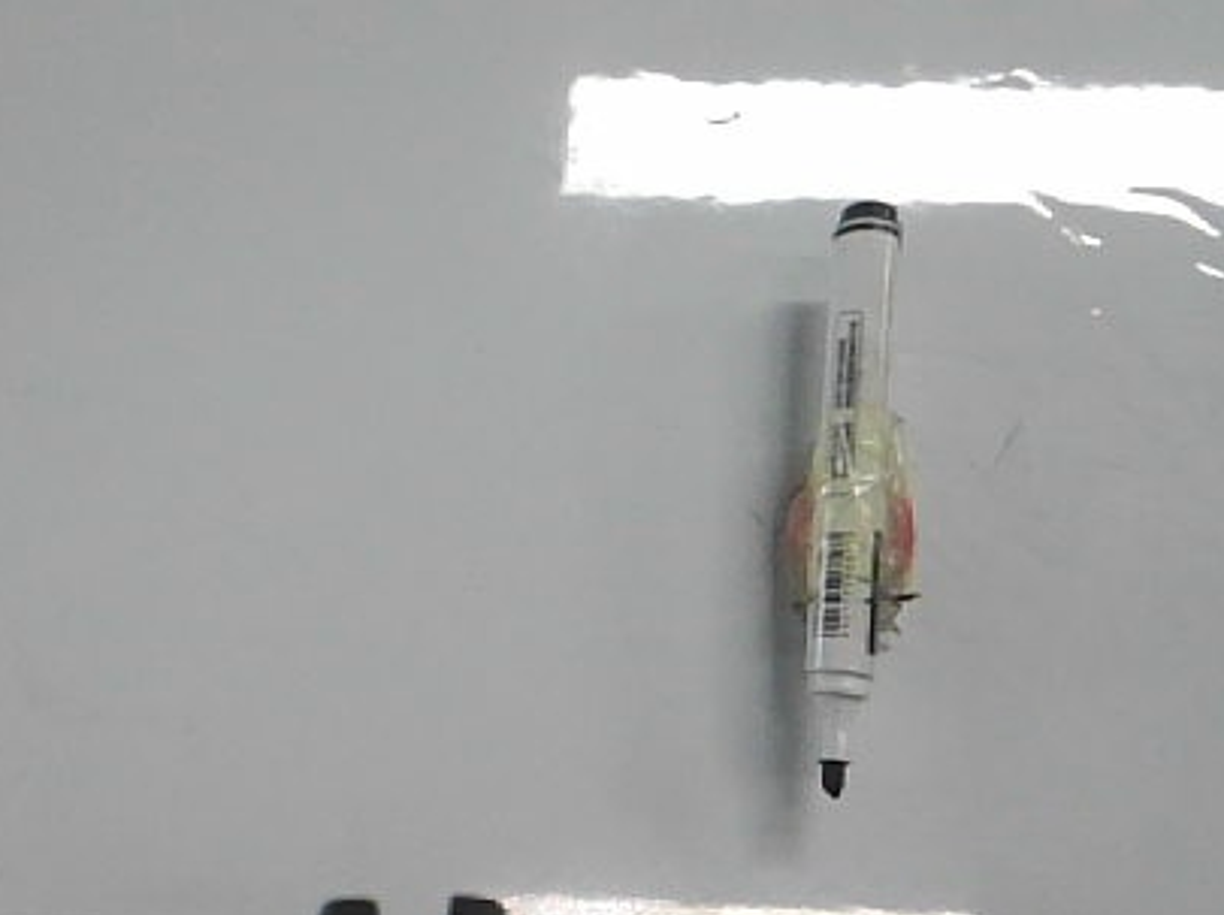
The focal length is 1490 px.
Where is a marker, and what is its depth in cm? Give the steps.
Location: (853, 493)
Edge pixels: (802, 499), (908, 499)
Size in the image = 908 - 802 = 106 px
Actual size ≈ 2.5 cm
Depth = focal length × actual size / size in the image = 1490 × 2.5 / 106 = 35.1 cm
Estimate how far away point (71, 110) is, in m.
0.373
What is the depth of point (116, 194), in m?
0.367
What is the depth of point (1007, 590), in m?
0.348
